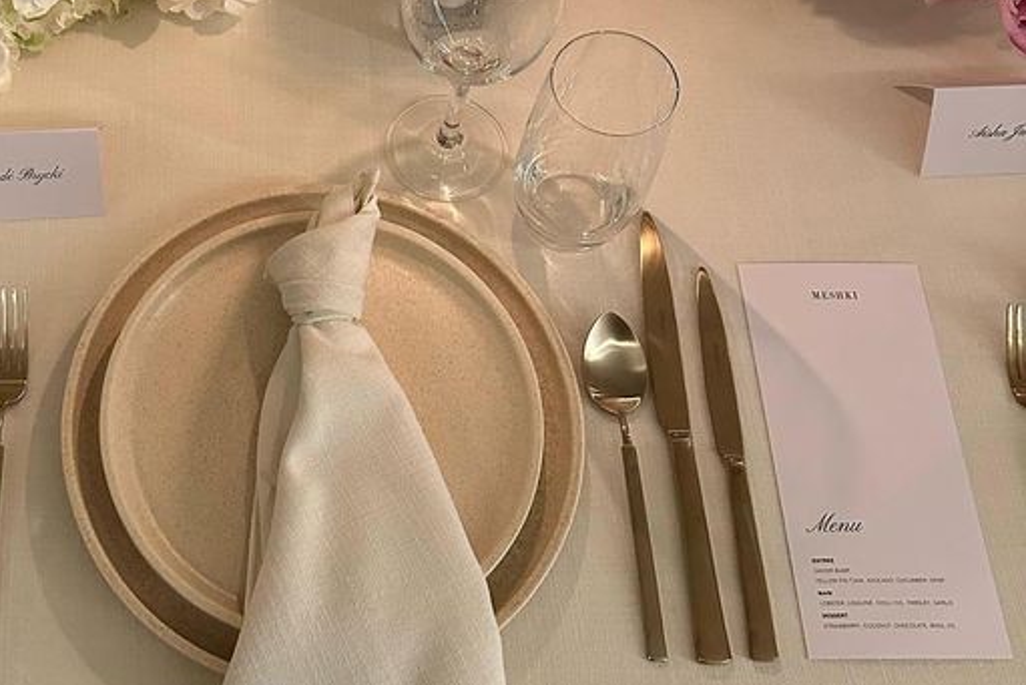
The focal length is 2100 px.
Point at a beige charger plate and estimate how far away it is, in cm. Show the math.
Location: (155, 587)
Opposite edges: (63, 459), (577, 402)
Size in the image = sqrt((577 - 63)^2 + (459 - 402)^2) = 517 px
True size ≈ 25.6 cm
Depth = focal length * true size / size in the image = 2100 * 25.6 / 517 = 104.0 cm
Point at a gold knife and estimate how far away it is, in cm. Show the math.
Location: (681, 446)
Opposite edges: (645, 213), (717, 663)
Size in the image = sqrt((717 - 645)^2 + (663 - 213)^2) = 456 px
True size ≈ 23.0 cm
Depth = focal length * true size / size in the image = 2100 * 23.0 / 456 = 105.9 cm
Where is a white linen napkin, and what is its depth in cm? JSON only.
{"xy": [350, 617], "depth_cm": 97.8}
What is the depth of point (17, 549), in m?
1.034
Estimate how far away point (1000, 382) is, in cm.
108.3
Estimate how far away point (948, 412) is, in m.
1.072
